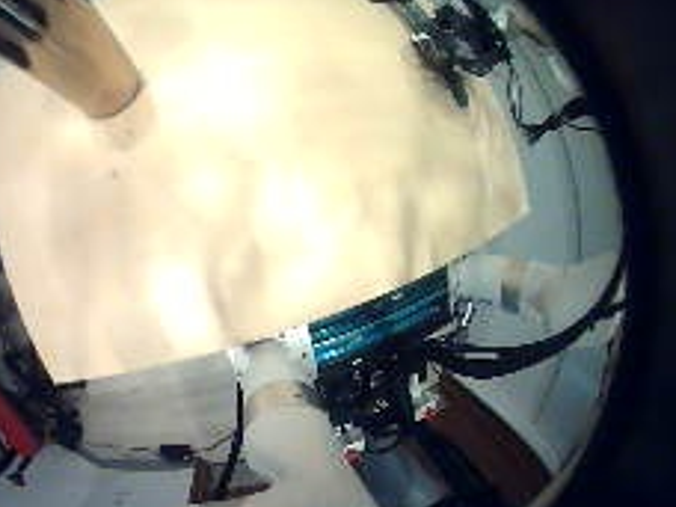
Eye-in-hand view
point (342,425) depth estimate: 493 millimeters.
point (265,143) depth: 272 millimeters.
depth at point (238,84): 249 millimeters.
point (395,363) z-depth: 489 millimeters.
range to point (197,472): 874 millimeters.
point (66,419) depth value: 459 millimeters.
range point (185,78) to point (395,363): 643 millimeters.
depth at point (185,78): 213 millimeters.
